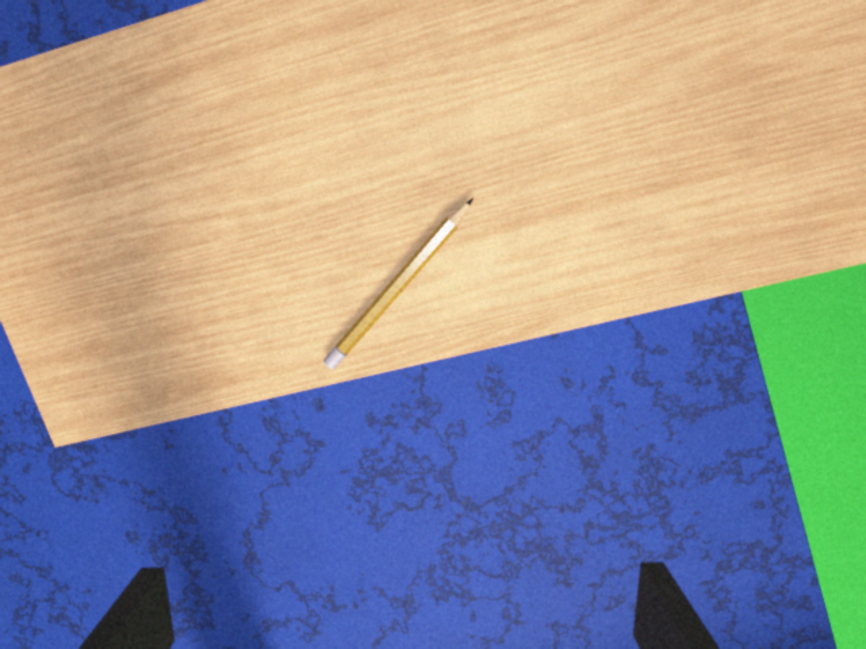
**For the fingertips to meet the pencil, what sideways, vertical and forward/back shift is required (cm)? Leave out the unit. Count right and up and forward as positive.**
[-1.5, 2.0, 24.4]

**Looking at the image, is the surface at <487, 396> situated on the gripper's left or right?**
right

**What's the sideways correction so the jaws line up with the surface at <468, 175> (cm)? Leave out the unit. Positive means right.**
3.1

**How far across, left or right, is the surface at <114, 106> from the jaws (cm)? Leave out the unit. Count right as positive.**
-19.4

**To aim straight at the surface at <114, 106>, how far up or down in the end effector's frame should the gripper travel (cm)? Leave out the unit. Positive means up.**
13.3

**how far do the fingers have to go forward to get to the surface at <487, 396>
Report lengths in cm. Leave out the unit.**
24.8

